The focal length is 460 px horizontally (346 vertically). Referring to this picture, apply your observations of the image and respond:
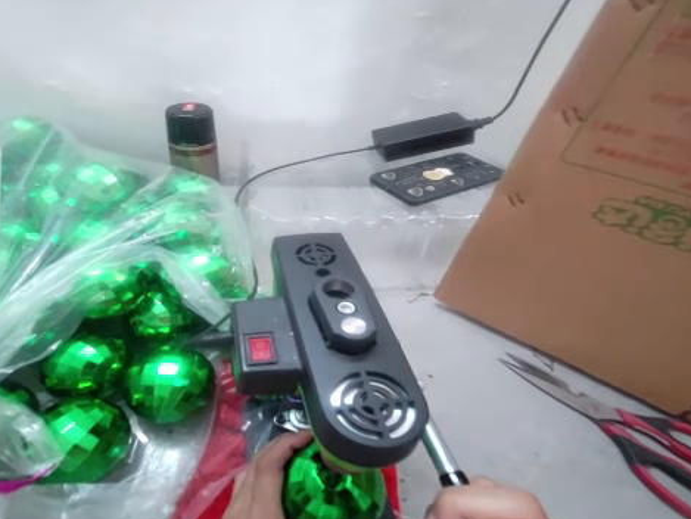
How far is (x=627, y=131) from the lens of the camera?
1.100ft

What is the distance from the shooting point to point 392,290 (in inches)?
22.70

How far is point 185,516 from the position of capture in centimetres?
35.3

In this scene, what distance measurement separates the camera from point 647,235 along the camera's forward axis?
1.268ft

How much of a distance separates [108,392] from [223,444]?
113mm

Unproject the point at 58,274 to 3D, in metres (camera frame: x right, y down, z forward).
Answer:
(-0.220, 0.016, 0.331)

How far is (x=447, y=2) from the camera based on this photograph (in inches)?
22.43

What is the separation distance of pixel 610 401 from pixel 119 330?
1.535ft

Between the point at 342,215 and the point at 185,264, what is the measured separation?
0.183m

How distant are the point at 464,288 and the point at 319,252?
265 millimetres

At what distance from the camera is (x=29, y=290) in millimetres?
306

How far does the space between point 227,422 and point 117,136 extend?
0.550 metres

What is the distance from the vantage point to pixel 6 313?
0.302m

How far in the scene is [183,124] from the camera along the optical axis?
20.41 inches

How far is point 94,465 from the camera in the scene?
33.6cm

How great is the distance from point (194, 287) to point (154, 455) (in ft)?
0.598

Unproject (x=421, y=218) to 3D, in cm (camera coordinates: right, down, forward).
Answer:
(7.8, -6.0, 50.4)

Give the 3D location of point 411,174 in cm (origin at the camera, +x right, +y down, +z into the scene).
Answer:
(7.6, -13.4, 54.3)
